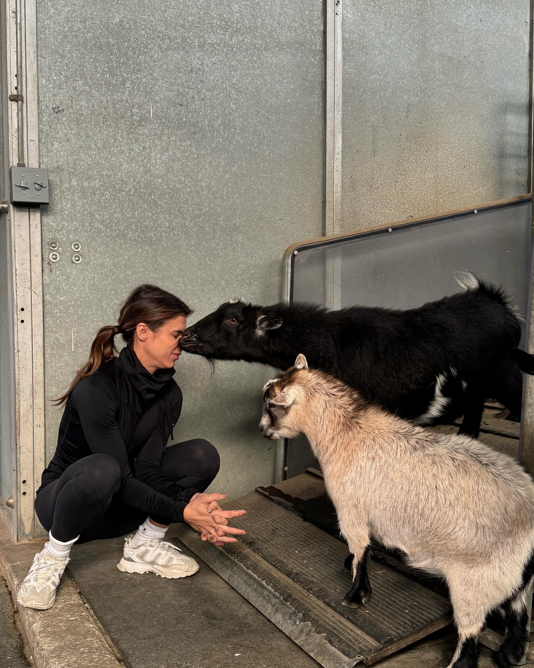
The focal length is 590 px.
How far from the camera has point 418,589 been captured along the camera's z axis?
255cm

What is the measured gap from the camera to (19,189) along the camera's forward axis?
3150 millimetres

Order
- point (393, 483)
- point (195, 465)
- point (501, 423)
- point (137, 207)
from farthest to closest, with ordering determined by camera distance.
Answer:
point (501, 423), point (137, 207), point (195, 465), point (393, 483)

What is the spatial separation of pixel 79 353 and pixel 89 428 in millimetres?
949

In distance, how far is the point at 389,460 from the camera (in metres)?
2.27

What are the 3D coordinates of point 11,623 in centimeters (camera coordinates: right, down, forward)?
(-116, 131, 270)

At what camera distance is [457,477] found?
2.13 meters

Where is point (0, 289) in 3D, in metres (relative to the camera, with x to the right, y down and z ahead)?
(-1.60, -0.27, 3.57)

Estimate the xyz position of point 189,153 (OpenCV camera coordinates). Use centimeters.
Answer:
(-48, -111, 364)

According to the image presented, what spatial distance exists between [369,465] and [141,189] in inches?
85.0

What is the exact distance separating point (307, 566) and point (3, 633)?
138 centimetres

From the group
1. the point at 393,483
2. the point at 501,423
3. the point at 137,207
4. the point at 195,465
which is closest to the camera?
the point at 393,483

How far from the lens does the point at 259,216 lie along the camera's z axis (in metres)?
3.90

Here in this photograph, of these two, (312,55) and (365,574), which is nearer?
(365,574)

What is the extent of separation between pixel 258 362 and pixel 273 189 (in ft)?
3.86

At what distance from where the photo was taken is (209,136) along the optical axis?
12.1 feet

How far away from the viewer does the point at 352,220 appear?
164 inches

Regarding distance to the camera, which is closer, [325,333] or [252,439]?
[325,333]

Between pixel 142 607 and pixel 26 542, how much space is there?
1112mm

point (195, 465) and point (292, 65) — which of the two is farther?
point (292, 65)

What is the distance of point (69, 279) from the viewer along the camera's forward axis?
3.37 metres

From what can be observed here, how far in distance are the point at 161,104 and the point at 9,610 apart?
2827 millimetres

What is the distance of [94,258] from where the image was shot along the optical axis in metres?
3.43
